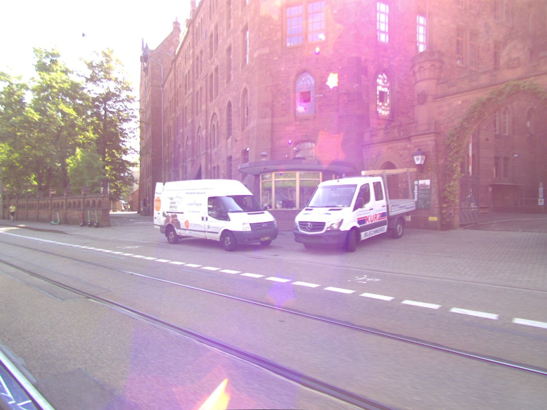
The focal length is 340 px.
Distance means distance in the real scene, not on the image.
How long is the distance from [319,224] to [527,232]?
8.14 meters

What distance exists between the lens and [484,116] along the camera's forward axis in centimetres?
1338

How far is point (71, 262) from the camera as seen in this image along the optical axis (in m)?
9.39

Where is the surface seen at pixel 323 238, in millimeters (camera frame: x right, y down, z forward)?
(1522, 1013, 10444)

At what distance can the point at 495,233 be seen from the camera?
12.8 meters

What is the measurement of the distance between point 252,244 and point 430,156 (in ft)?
28.8

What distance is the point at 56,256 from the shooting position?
10.6 m

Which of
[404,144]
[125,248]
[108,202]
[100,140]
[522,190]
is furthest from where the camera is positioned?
[100,140]

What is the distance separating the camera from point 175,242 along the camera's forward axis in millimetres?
13935

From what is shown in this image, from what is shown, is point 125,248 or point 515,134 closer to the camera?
point 125,248

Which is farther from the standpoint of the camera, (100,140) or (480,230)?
(100,140)

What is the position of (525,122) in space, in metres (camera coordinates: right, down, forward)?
(18.06, -5.72, 24.75)

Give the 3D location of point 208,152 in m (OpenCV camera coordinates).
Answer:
(-5.70, -4.45, 29.49)

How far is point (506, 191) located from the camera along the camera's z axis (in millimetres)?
24979

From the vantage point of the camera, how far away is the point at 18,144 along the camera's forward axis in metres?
30.2

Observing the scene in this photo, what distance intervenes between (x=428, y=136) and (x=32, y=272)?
14.8 metres

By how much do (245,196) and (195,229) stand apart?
226 centimetres

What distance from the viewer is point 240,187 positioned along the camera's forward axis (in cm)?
1311

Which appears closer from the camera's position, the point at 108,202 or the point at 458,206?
the point at 458,206

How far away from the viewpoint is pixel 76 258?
10.2 m

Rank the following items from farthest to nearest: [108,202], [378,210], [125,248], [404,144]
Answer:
[108,202] > [404,144] > [125,248] > [378,210]

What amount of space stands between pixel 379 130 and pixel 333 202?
7.31 metres

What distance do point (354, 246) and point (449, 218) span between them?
6235mm
